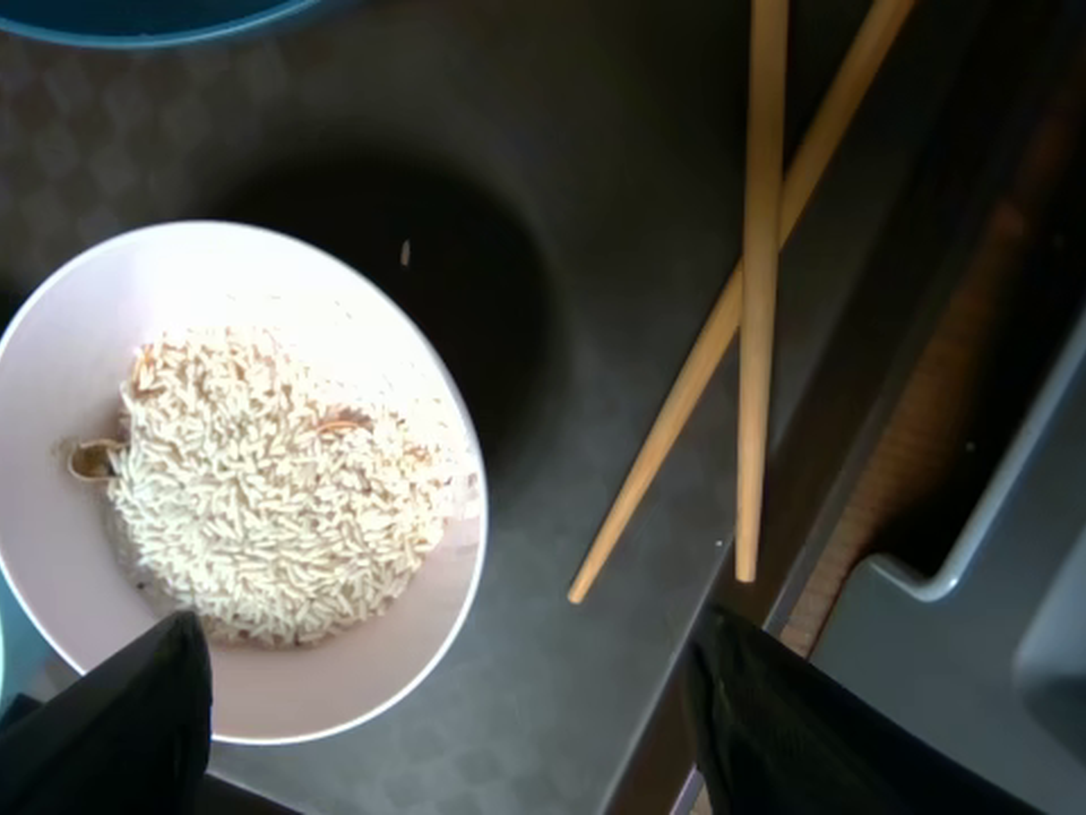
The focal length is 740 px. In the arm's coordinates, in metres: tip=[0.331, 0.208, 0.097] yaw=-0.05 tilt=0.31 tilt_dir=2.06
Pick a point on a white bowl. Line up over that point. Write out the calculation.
White bowl: pixel (204, 272)
Going straight down, the gripper lands at: (483, 526)
Gap right in the image ≈ -0.071 m
Gap up in the image ≈ 0.053 m
Image right, in the arm's axes = (cos(yaw), sin(yaw)) = (cos(-0.05), sin(-0.05)) = (0.999, -0.050)
Image up, in the arm's axes = (-sin(yaw), cos(yaw)) = (0.050, 0.999)
Move = gap right · image right + gap up · image up = -0.071 · (0.999, -0.050) + 0.053 · (0.050, 0.999) = (-0.068, 0.056) m
Target = tip + move = (0.331, 0.208) + (-0.068, 0.056) = (0.263, 0.264) m
Distance to move = √((-0.068)² + 0.056²) = 0.088 m
Lined up before moving (within 0.02 m)? 0.088 ≥ 0.02, so no
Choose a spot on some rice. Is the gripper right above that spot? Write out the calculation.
Rice: pixel (279, 490)
Going straight down, the gripper lands at: (483, 526)
Gap right in the image ≈ -0.057 m
Gap up in the image ≈ -0.004 m
Image right, in the arm's axes = (cos(yaw), sin(yaw)) = (cos(-0.05), sin(-0.05)) = (0.999, -0.050)
Image up, in the arm's axes = (-sin(yaw), cos(yaw)) = (0.050, 0.999)
Move = gap right · image right + gap up · image up = -0.057 · (0.999, -0.050) + (-0.004) · (0.050, 0.999) = (-0.057, -0.001) m
Target = tip + move = (0.331, 0.208) + (-0.057, -0.001) = (0.274, 0.207) m
Distance to move = √((-0.057)² + (-0.001)²) = 0.057 m
Lined up (within 0.02 m)? 0.057 ≥ 0.02, so no
